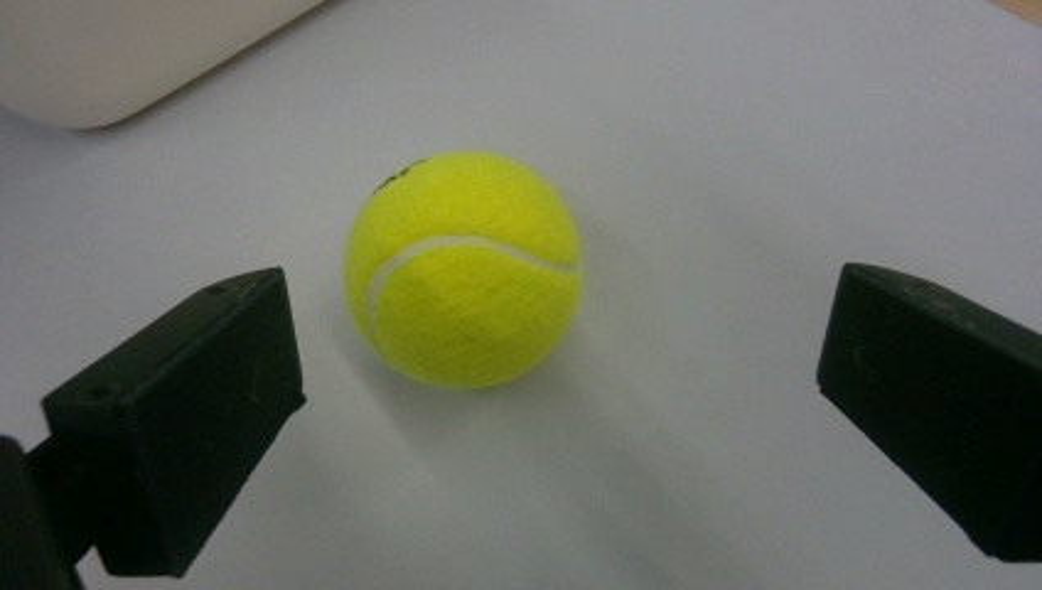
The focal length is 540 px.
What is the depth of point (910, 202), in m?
0.20
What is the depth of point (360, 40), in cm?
24.7
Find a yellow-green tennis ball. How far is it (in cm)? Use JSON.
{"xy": [460, 261], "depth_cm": 12.7}
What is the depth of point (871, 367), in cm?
8.1
